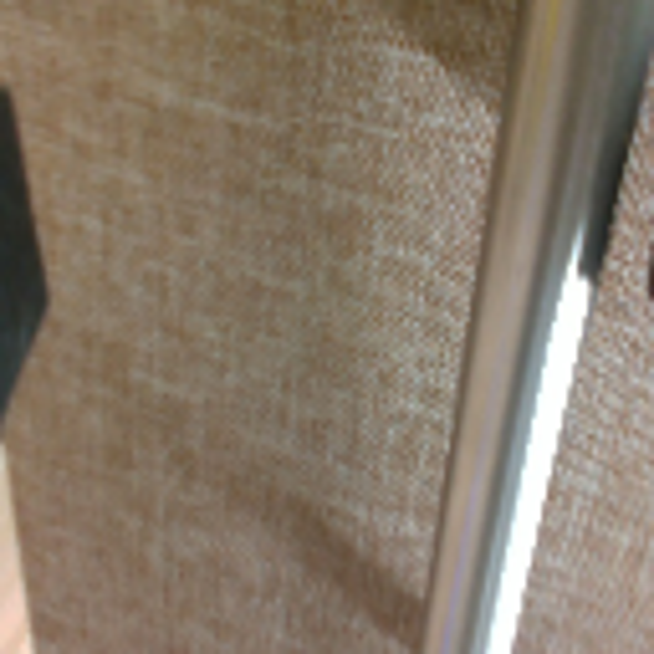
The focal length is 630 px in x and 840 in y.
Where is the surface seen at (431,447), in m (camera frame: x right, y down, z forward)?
(0.018, 0.016, 0.111)

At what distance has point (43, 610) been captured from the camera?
0.511ft

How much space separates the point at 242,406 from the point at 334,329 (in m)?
0.023

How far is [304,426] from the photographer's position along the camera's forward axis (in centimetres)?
11.7

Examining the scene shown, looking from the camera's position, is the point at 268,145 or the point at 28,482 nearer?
the point at 268,145

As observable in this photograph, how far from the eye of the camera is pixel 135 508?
0.136m

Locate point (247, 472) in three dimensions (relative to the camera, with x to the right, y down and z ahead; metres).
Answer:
(-0.016, 0.022, 0.124)

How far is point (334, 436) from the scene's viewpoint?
11.6cm

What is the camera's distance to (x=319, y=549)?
0.126 metres

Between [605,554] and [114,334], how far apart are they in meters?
0.093

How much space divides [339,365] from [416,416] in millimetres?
15

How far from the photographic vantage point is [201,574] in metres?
0.137

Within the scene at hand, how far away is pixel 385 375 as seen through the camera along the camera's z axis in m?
0.109

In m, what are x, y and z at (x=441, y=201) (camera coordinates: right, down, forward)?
(0.018, -0.015, 0.100)

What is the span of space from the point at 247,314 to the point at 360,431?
26mm

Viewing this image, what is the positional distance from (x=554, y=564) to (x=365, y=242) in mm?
53

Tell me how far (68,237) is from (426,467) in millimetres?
73

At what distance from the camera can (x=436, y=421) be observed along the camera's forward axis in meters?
0.109

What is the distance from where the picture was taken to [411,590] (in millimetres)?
123
